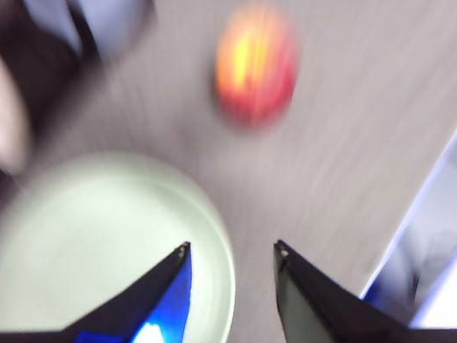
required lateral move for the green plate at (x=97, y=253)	left
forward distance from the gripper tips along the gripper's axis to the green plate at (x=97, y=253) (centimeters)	17.5
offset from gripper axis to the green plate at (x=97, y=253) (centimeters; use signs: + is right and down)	[-11.4, 10.7]
